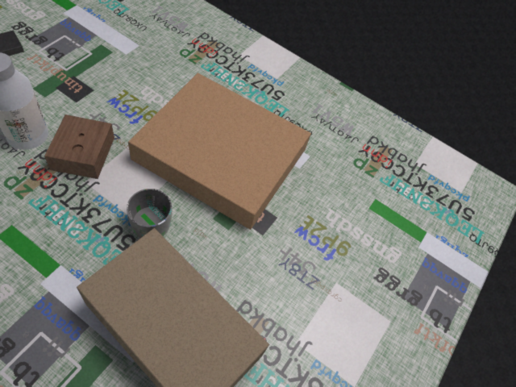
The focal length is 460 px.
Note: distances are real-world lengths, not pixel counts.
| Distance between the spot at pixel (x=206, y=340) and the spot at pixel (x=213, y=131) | 0.265 metres |
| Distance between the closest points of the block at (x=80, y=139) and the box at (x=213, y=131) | 0.030 metres |
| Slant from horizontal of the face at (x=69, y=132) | 0° |
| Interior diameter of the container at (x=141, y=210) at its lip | 0.046 metres |
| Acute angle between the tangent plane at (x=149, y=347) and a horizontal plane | 0° |
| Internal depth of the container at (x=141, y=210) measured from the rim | 0.035 metres |
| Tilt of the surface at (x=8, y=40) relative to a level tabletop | 0° |
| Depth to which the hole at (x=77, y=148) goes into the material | 0.004 metres |
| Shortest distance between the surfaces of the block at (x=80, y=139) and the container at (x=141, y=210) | 0.067 metres |
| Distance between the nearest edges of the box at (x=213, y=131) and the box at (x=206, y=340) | 0.082 metres |
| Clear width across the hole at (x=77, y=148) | 0.013 metres |
